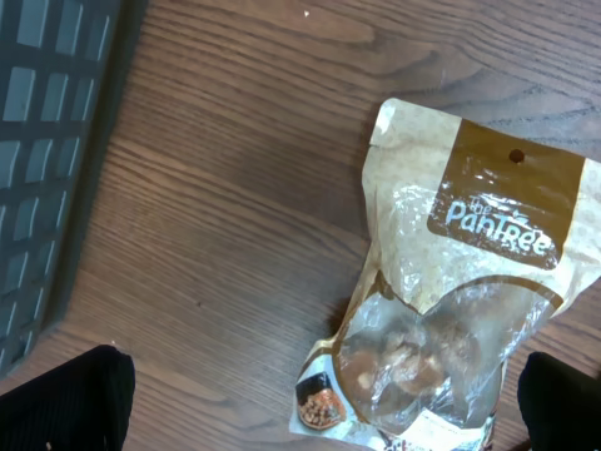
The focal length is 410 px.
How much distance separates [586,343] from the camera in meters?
0.245

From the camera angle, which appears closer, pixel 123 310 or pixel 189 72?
pixel 189 72

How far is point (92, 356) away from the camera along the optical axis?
0.285ft

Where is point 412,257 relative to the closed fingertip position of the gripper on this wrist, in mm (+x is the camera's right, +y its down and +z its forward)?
(60, -16, 134)

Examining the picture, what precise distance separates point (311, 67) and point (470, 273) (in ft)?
0.522

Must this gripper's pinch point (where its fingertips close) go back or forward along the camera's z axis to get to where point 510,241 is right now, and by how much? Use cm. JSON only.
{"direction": "forward", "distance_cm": 11.2}

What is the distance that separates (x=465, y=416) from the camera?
227 millimetres

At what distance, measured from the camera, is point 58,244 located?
28.1cm

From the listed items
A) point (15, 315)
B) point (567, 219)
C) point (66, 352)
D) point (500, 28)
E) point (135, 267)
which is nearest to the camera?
point (567, 219)

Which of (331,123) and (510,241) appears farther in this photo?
(331,123)

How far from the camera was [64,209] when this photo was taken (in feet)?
0.886

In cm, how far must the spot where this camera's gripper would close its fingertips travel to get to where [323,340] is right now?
17.7

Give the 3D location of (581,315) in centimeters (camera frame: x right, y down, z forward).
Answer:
(17.6, 5.6, 24.2)

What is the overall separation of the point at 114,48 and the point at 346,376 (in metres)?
0.259

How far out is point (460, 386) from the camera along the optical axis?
0.223 meters

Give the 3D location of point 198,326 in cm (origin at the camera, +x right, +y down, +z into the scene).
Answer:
(-7.7, 7.7, 31.4)

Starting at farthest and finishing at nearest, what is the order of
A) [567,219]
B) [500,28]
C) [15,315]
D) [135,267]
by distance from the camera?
[135,267]
[15,315]
[500,28]
[567,219]

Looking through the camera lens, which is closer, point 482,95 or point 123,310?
point 482,95

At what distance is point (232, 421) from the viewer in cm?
32.3

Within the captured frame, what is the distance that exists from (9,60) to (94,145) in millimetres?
114

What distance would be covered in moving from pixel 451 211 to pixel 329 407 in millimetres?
146

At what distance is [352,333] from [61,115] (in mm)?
211

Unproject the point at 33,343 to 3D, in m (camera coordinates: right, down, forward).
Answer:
(-0.195, 0.087, 0.305)

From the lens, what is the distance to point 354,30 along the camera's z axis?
0.813 feet

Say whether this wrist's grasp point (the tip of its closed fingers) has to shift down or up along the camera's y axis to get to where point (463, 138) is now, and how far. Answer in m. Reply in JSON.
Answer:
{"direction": "up", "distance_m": 0.080}

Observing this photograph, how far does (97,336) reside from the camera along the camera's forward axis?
0.341m

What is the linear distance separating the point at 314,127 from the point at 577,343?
21.7 centimetres
